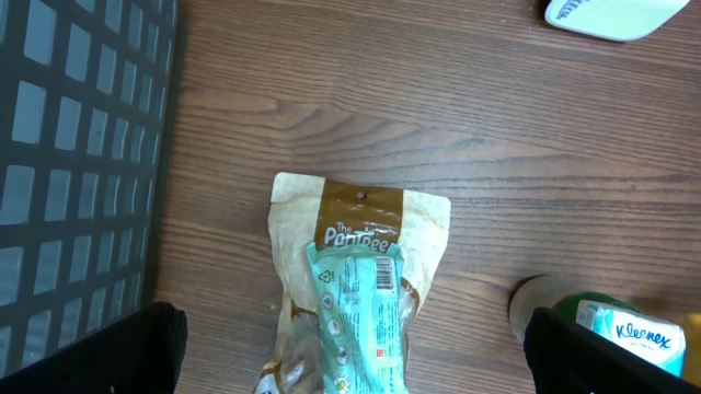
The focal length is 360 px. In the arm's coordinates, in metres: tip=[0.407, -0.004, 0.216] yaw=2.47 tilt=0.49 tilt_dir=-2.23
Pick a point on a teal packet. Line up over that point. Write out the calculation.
Teal packet: pixel (356, 273)
Going straight down, the gripper lands at: (351, 250)
Gap right in the picture ~ 0.004 m
Gap up in the picture ~ -0.016 m
Picture right, in the arm's axes = (cos(yaw), sin(yaw)) = (cos(2.47), sin(2.47)) = (-0.783, 0.622)
Picture up, in the arm's axes = (-sin(yaw), cos(yaw)) = (-0.622, -0.783)
Move = gap right * picture right + gap up * picture up = 0.004 * (-0.783, 0.622) + (-0.016) * (-0.622, -0.783) = (0.007, 0.015) m
Target = tip + move = (0.407, -0.004) + (0.007, 0.015) = (0.414, 0.011) m
Distance to move = sqrt(0.007**2 + 0.015**2) = 0.017 m
Lined up already (within 0.02 m)? 0.017 < 0.02, so yes
